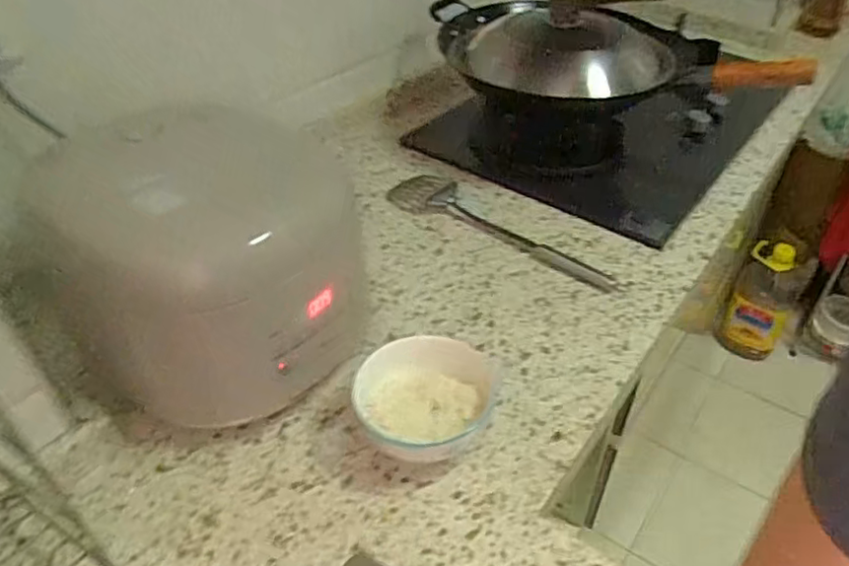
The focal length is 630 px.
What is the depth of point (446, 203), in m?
0.827
